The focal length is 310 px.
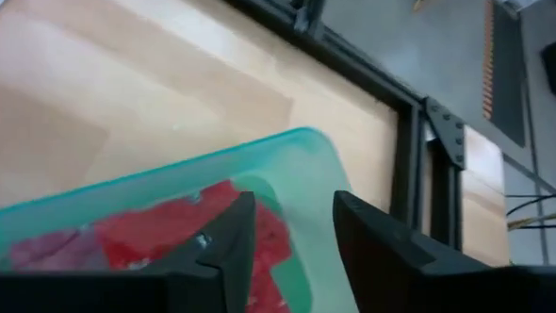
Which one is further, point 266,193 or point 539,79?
point 539,79

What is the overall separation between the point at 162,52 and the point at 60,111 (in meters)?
0.078

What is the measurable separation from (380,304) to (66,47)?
8.64 inches

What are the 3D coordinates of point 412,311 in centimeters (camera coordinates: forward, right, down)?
(6.2, 2.7, 3.1)

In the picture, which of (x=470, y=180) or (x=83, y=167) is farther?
(x=470, y=180)

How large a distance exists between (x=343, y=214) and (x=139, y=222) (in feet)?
0.387

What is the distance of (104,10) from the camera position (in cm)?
20.6

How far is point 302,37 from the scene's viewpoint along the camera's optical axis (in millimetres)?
265

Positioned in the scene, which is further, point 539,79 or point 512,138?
point 539,79

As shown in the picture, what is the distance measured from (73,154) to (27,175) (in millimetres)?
24

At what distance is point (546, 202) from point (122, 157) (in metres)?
2.793

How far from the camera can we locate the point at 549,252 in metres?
1.946

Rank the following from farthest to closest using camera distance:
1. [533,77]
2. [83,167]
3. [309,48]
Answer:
[533,77] > [309,48] > [83,167]

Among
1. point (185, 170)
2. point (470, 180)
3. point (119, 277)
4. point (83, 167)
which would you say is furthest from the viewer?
point (470, 180)

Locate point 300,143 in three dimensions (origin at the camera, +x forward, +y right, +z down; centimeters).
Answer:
(17.7, 1.3, -0.7)

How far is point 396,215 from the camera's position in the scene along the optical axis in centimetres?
26.5

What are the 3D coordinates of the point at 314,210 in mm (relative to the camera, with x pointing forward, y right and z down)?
(208, 25, 37)

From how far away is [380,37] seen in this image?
70.70 inches

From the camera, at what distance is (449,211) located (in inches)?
11.32

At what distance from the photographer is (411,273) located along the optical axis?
2.43 inches

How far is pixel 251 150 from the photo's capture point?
0.165 m

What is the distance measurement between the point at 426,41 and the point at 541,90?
146.6cm

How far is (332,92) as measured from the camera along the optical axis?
285mm
